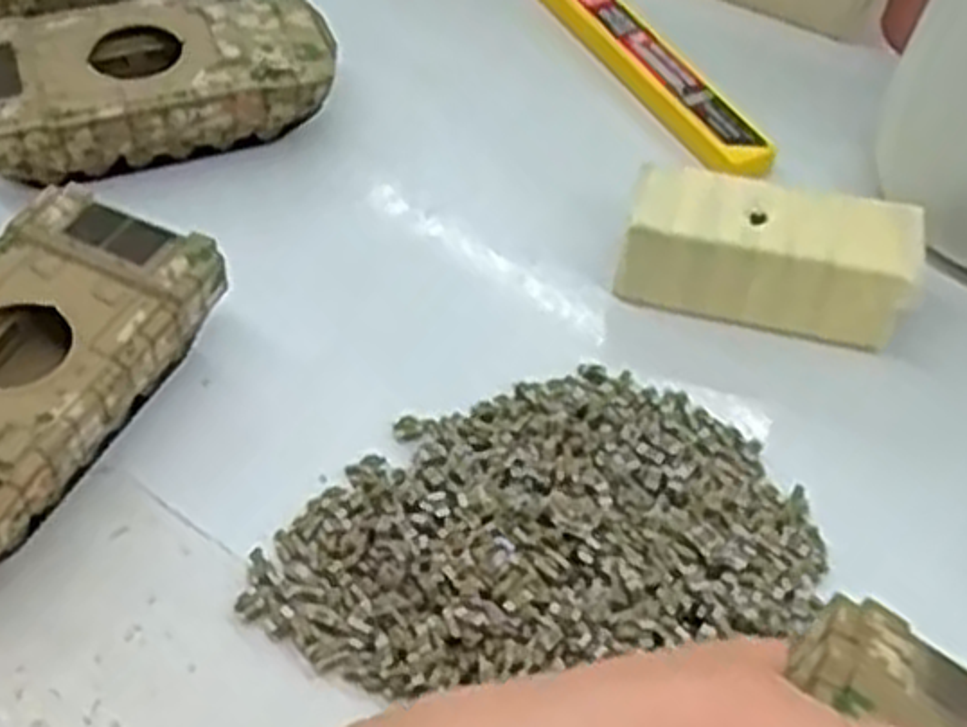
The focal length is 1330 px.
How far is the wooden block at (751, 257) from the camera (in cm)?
31.5
